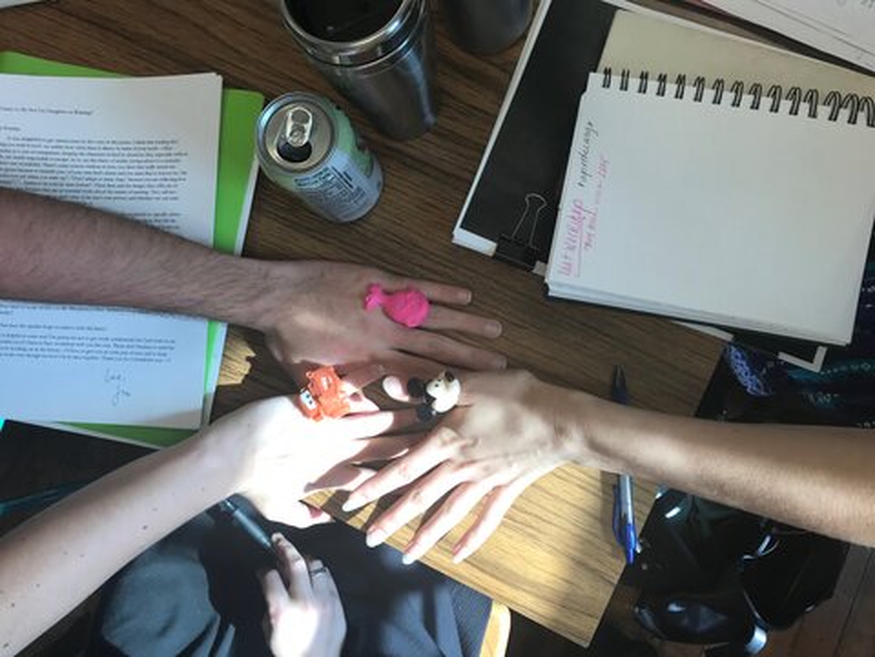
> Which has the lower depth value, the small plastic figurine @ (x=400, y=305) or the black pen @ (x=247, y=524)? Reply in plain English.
Pretty sure it's the small plastic figurine.
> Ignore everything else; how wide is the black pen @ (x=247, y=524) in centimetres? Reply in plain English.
Probably around 1.3 cm.
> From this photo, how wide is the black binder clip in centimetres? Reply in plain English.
It's about 2.8 cm across.
